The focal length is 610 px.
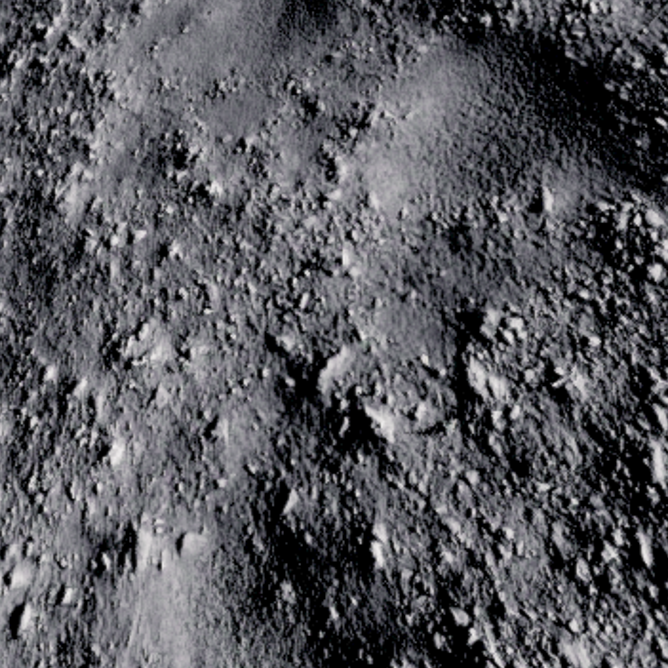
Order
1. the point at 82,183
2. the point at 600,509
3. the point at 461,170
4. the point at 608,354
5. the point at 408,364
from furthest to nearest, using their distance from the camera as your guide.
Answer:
the point at 82,183
the point at 461,170
the point at 408,364
the point at 608,354
the point at 600,509

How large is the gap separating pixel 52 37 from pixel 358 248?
109 inches

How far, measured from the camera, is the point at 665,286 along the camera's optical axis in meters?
2.08

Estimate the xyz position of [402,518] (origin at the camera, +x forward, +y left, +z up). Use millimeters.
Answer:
(2043, -192, -556)

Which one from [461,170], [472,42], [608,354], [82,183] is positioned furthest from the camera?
[82,183]

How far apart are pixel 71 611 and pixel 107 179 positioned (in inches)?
76.6

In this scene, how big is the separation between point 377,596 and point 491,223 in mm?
1301

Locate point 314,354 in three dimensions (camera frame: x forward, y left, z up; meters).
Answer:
(2.30, 0.08, -0.07)

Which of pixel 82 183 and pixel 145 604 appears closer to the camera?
pixel 145 604

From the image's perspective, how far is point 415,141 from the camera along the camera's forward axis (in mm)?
2508

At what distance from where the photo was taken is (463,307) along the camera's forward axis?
7.29 feet

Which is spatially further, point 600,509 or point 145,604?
point 145,604

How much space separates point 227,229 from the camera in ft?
8.58

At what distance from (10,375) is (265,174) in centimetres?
150

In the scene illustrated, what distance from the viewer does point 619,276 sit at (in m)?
2.13

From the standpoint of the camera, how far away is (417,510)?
2.04m

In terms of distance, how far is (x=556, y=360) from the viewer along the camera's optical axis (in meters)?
2.09

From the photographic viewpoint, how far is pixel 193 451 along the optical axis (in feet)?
7.53

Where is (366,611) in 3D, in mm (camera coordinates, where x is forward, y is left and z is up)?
(1980, -75, -811)

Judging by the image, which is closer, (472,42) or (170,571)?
(170,571)

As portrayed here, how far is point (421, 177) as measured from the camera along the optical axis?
244cm

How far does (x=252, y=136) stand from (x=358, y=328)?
3.69ft

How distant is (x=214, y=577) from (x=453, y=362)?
1.08 meters
